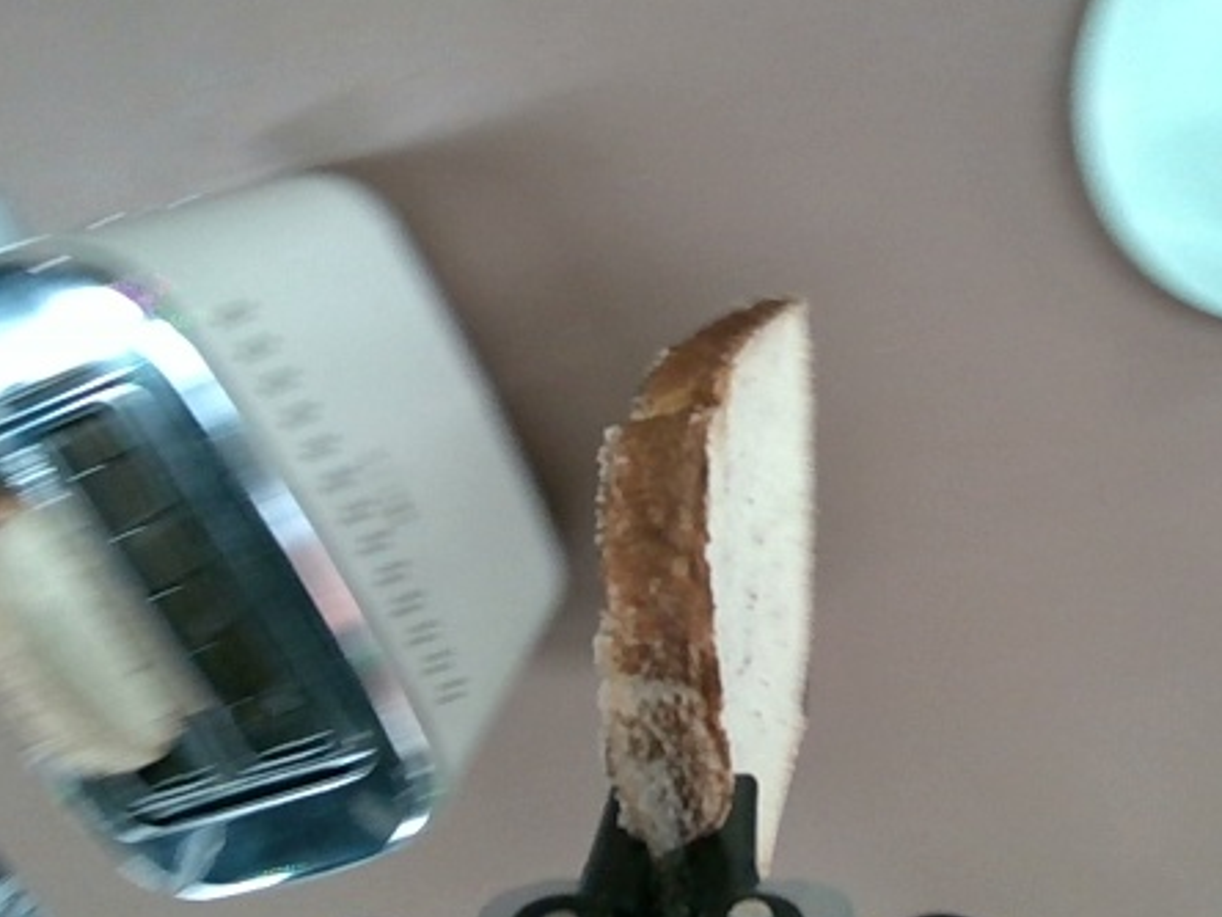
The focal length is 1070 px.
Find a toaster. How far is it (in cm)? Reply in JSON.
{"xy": [202, 491], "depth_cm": 34.5}
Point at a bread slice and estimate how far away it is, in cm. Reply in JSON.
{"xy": [703, 505], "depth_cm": 16.2}
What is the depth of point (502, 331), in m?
0.507
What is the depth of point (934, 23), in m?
0.434
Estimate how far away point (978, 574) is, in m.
0.525
